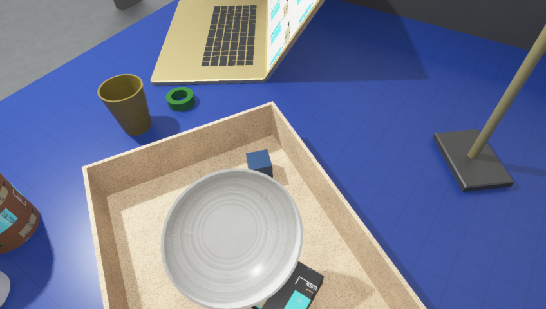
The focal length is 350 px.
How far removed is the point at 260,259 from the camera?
418 mm

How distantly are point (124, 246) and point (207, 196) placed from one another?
0.182 m

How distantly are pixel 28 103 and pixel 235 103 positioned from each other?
16.57 inches

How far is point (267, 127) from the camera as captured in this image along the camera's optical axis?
60.1cm

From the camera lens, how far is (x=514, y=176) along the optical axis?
1.806 ft

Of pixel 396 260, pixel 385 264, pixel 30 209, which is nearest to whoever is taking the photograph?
pixel 385 264

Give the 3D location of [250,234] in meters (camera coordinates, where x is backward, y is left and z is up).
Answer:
(-0.419, 0.027, -0.095)

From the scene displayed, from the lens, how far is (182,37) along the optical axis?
82.7 centimetres

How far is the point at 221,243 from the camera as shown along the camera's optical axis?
16.11 inches

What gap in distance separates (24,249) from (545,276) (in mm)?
705

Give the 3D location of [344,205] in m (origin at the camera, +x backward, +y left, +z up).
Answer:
(-0.440, -0.091, -0.065)

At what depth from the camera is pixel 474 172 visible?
53.8 centimetres

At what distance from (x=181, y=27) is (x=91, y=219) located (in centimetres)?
57.5

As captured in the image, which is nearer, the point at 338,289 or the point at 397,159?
the point at 338,289

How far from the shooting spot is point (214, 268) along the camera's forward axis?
405 millimetres

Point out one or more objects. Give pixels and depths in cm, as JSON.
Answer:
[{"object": "cup", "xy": [129, 107], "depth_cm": 57.9}, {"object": "bowl", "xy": [232, 239], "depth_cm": 41.2}, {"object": "laptop", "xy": [230, 40], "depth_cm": 81.1}]

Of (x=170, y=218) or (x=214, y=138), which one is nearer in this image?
(x=170, y=218)

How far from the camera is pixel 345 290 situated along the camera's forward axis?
44.2 cm
